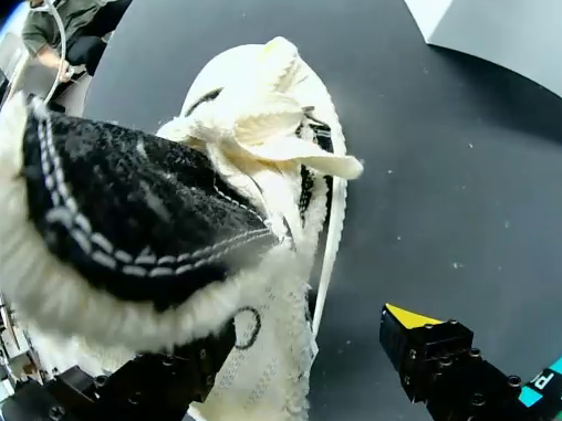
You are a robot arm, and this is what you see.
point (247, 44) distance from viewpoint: 6.3 in
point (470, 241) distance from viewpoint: 5.0 in
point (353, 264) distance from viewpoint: 5.5 in
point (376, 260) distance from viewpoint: 5.4 in
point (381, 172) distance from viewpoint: 5.5 in
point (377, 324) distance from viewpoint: 5.3 in
